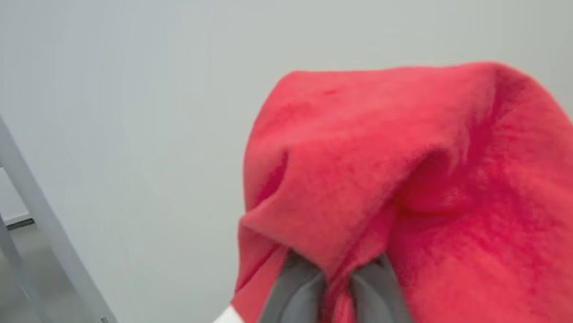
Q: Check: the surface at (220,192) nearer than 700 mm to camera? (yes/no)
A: Yes.
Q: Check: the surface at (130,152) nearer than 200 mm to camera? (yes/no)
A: No.
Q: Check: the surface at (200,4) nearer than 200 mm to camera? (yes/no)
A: No.
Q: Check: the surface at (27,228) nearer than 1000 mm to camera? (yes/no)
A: No.
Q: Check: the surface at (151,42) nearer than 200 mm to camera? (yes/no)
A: No.
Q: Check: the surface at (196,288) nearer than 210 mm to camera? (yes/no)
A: No.
